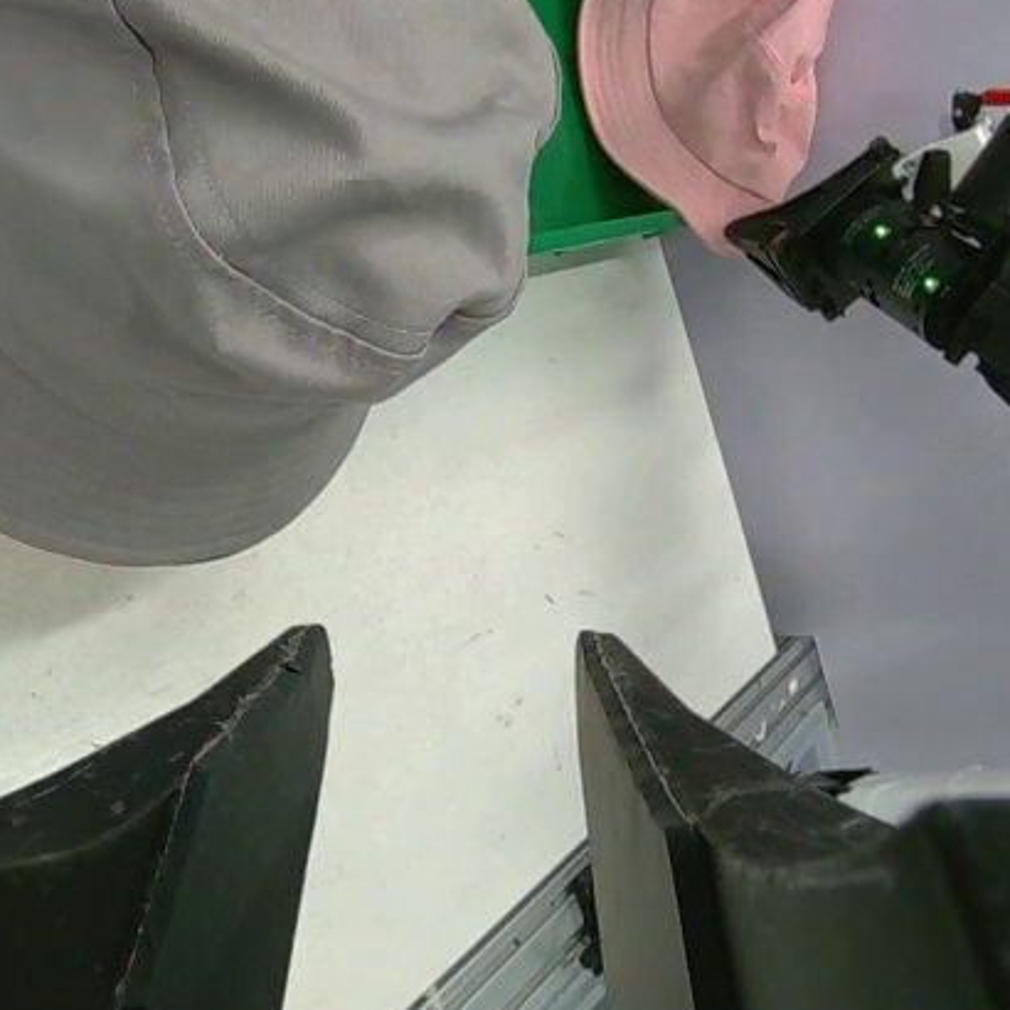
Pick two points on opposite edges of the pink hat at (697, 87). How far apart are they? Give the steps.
Actual size ≈ 17.6 cm
Endpoints: (582, 68), (813, 106)
Size in the image = sqrt((813 - 582)^2 + (106 - 68)^2) = 234 px
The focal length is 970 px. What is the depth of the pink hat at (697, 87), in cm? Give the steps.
Depth = focal length * actual size / size in the image = 970 * 17.6 / 234 = 73.0 cm
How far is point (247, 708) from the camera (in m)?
0.107
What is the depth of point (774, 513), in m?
0.875
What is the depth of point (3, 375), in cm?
25.5
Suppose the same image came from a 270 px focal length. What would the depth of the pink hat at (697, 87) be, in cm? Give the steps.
Depth = focal length * actual size / size in the image = 270 * 17.6 / 234 = 20.3 cm
